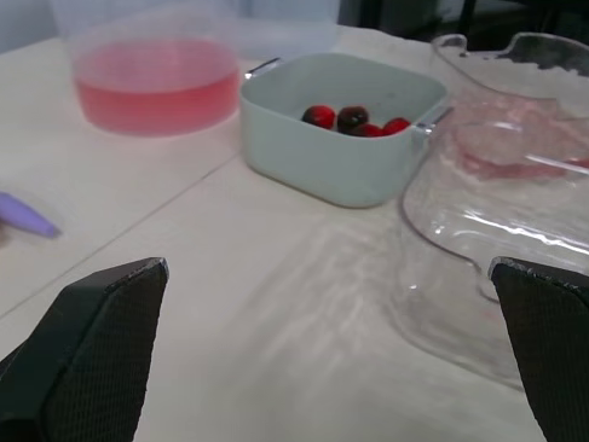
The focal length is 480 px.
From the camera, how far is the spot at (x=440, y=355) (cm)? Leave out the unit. 26
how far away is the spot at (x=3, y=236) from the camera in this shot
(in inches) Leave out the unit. 13
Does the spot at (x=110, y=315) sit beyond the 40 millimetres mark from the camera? Yep.
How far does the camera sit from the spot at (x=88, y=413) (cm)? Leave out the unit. 6
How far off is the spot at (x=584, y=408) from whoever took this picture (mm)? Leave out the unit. 70
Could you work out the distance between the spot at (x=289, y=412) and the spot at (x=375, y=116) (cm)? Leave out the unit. 30
